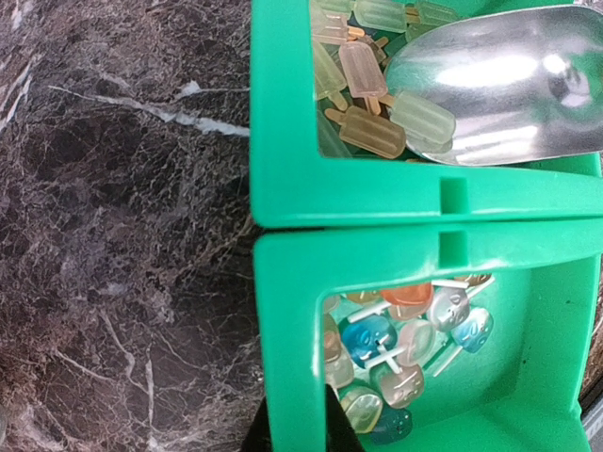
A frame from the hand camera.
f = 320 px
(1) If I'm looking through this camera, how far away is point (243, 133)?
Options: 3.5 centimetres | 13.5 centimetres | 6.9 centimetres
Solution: 13.5 centimetres
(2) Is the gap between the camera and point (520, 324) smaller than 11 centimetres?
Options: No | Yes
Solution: No
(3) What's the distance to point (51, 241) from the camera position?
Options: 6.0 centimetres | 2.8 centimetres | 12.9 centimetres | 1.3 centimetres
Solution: 12.9 centimetres
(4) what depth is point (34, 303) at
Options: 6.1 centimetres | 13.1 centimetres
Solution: 13.1 centimetres
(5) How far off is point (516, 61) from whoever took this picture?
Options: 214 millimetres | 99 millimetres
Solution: 99 millimetres
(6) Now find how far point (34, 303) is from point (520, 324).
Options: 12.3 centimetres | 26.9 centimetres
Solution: 26.9 centimetres
